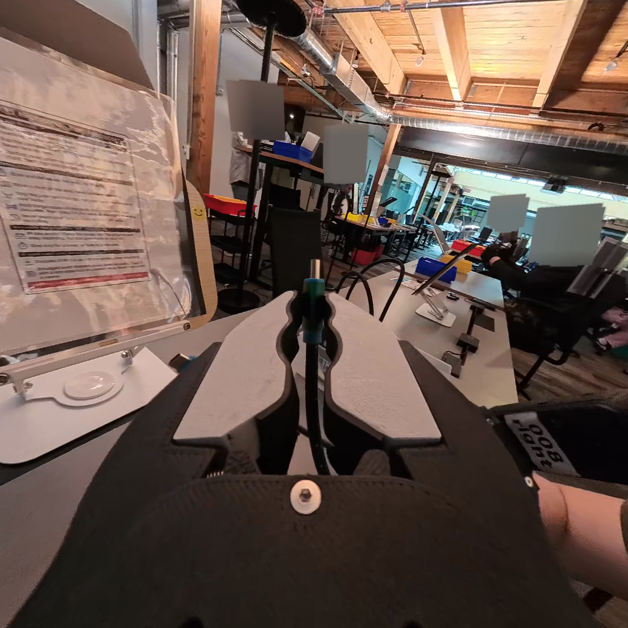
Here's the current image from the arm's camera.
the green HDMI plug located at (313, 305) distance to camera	0.13 m.
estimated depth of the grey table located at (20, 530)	0.26 m.
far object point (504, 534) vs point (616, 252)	Point (616, 252).
